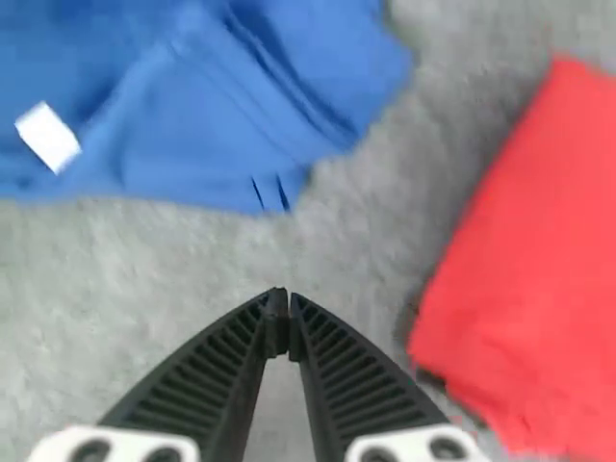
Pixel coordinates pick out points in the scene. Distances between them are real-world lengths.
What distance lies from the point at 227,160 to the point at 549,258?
157 millimetres

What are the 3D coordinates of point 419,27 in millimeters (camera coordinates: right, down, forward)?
(50, -101, 215)

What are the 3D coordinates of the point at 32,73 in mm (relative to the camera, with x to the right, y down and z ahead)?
(-125, -69, 190)

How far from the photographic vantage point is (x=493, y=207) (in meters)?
0.208

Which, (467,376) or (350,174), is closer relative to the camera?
(467,376)

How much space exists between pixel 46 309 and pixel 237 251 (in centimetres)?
10.3

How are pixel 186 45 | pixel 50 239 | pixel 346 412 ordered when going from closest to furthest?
pixel 346 412 < pixel 186 45 < pixel 50 239

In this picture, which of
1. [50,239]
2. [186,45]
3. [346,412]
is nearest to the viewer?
[346,412]

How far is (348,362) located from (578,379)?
6.31 inches

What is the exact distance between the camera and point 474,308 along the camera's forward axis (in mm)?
205

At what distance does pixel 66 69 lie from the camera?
19.2 cm

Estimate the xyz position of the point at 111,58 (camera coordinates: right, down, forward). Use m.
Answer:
(-0.093, -0.078, 0.197)

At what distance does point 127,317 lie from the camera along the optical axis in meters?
0.231

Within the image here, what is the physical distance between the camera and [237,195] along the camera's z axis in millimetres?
209

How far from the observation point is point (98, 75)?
0.641 feet

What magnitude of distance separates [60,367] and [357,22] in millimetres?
232

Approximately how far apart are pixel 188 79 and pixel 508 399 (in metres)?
0.205

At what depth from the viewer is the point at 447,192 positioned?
0.764ft

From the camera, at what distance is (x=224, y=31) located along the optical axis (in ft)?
0.622

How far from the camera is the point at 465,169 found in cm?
23.1

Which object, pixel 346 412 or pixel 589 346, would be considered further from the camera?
pixel 589 346

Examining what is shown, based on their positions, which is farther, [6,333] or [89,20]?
[6,333]

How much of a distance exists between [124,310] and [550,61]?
257mm
